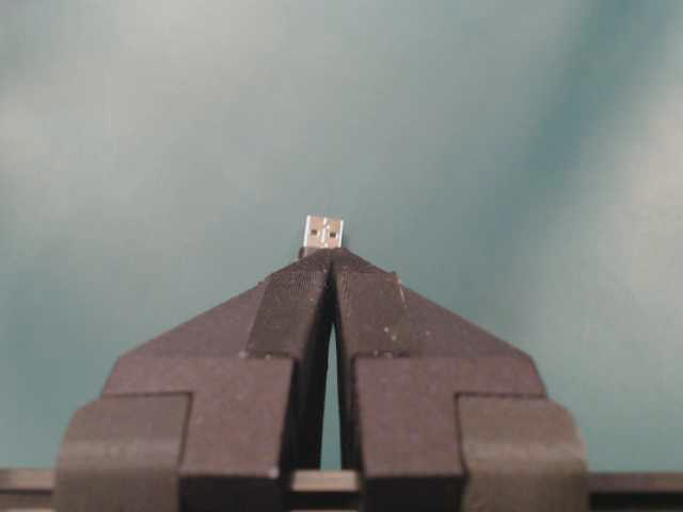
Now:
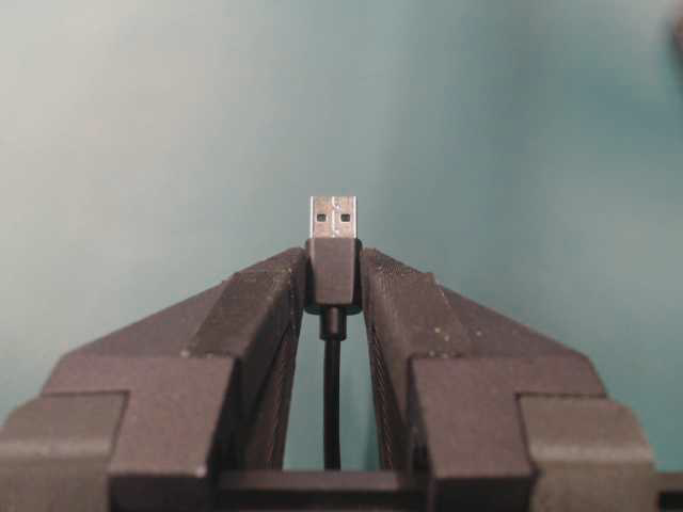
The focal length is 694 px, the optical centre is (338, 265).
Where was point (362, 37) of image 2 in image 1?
[522, 93]
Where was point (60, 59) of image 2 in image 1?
[261, 18]
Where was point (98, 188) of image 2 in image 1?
[271, 142]
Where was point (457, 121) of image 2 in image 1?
[586, 194]
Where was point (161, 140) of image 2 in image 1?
[333, 120]
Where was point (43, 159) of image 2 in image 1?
[229, 100]
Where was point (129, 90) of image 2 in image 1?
[315, 67]
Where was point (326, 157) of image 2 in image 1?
[469, 185]
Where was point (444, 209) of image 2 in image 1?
[558, 265]
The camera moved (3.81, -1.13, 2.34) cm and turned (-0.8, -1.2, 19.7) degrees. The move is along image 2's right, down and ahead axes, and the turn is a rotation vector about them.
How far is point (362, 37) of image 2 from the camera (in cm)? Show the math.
In image 1: (522, 93)
Lens distortion: small
With the camera's turn undone = (522, 93) rotated by (0.8, 1.2, -19.7) degrees = (467, 27)
Parallax in x = 467 - 362 = 105 px
Pixels from centre = 467 - 338 = 129 px
Depth = (focal length * move right - pixels from centre * move ahead) / parallax = (694 * 3.81 - 129 * 2.34) / 105 = (2644.14 - 301.86) / 105 = 2342.28 / 105 = 22.3 cm
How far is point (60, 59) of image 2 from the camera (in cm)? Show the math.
In image 1: (261, 18)
Lens distortion: small
With the camera's turn undone = (261, 18) rotated by (0.8, 1.2, -19.7) degrees = (195, 46)
Parallax in x = 195 - 60 = 135 px
Pixels from centre = 195 - 338 = -143 px
Depth = (focal length * move right - pixels from centre * move ahead) / parallax = (694 * 3.81 - (-143) * 2.34) / 135 = (2644.14 - (-334.62)) / 135 = 2978.76 / 135 = 22.1 cm
